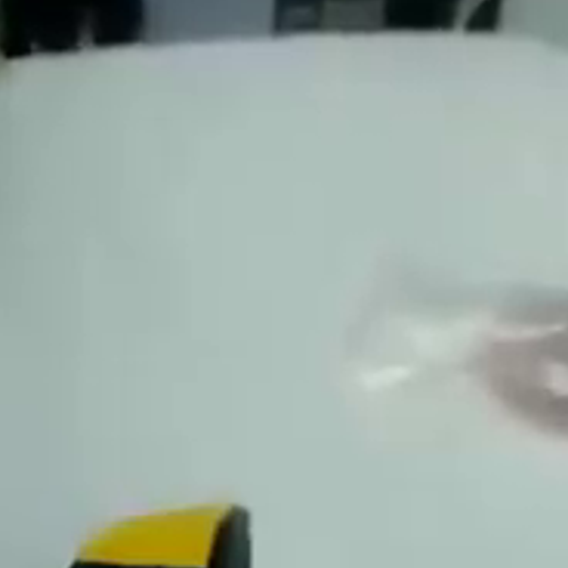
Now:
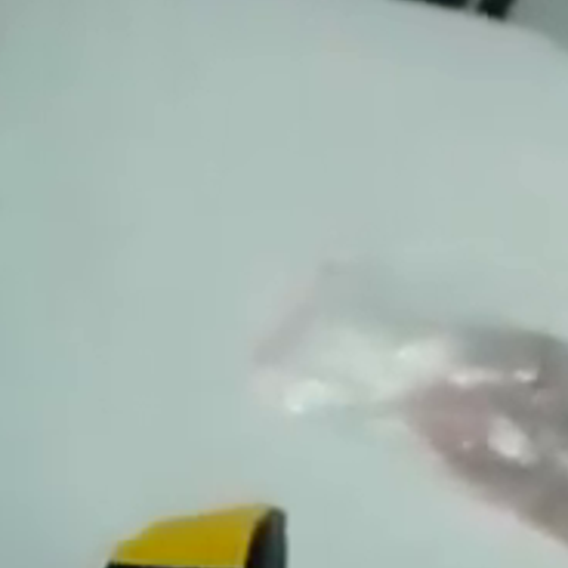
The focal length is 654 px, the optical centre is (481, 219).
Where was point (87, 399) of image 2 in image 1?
[196, 410]
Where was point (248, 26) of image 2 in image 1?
[256, 85]
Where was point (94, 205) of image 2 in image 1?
[162, 259]
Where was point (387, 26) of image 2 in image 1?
[383, 59]
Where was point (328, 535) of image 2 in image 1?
[420, 480]
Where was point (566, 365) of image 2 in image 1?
out of view
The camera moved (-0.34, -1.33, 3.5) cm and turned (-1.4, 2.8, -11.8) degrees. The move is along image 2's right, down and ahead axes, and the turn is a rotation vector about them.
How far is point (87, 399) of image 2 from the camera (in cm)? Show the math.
Same point in image 1: (196, 410)
Lens distortion: too large to triangulate
Depth by eye: about 14.8 cm
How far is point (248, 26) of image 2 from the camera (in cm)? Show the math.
Same point in image 1: (256, 85)
Lens distortion: too large to triangulate
Depth by eye: about 47.4 cm
